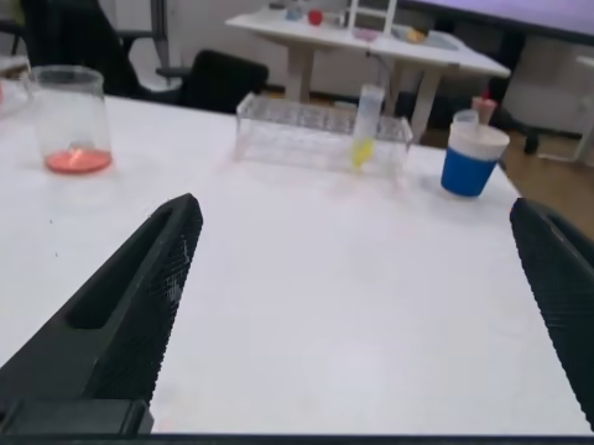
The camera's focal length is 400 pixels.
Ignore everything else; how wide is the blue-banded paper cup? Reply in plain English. I'd put it at 6.5 centimeters.
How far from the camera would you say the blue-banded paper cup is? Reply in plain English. The camera is 51.0 centimeters from the blue-banded paper cup.
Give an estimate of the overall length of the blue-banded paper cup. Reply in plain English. About 9.8 centimeters.
